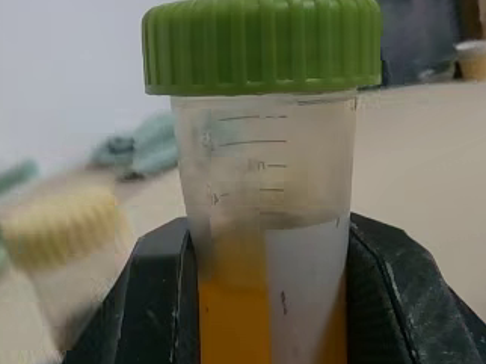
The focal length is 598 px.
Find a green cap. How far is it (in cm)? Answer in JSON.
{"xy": [261, 43], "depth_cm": 6.9}
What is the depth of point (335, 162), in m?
0.079
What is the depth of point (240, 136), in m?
0.078
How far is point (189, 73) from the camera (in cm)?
7.3
